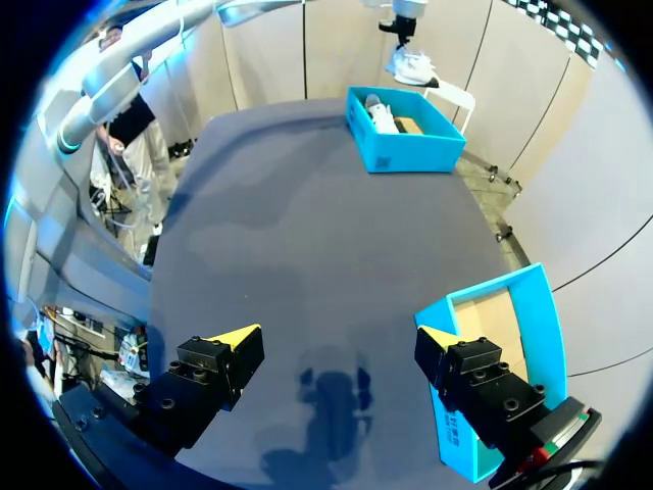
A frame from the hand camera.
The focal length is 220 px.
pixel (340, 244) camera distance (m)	0.484
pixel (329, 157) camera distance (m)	0.620
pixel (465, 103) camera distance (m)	1.265
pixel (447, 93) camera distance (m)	1.291
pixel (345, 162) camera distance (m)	0.611
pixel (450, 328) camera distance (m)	0.282
